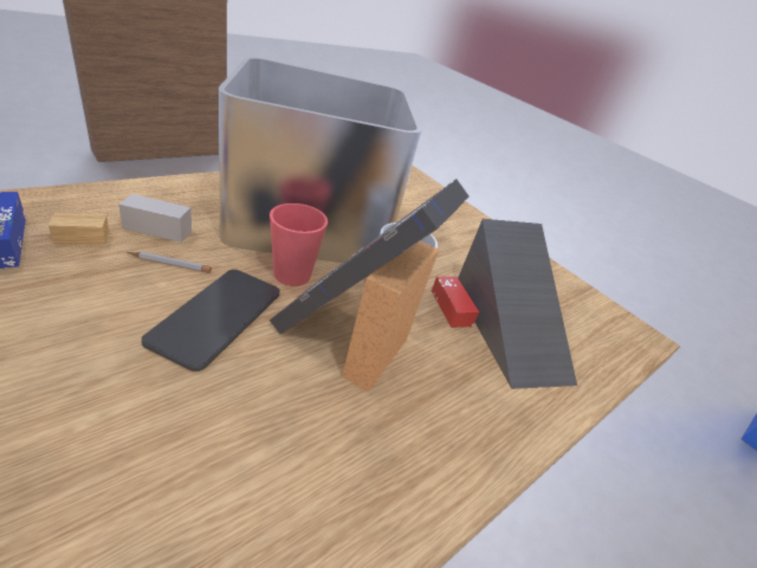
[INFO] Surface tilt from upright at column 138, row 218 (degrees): 0 degrees
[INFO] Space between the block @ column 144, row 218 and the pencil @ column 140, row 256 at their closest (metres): 0.044 m
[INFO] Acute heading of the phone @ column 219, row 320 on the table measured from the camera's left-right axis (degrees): 69 degrees
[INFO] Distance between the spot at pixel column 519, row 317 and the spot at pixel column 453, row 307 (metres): 0.081 m
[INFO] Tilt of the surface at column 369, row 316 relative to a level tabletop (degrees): 90 degrees
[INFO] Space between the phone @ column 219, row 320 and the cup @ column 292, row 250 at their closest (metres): 0.015 m
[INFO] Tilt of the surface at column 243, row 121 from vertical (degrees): 0 degrees
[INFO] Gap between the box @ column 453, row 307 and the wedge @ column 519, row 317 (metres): 0.008 m
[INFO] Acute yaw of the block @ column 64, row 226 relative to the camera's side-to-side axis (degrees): 17 degrees
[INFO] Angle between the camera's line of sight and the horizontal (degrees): 36 degrees
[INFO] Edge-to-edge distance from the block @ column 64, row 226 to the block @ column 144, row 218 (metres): 0.015 m
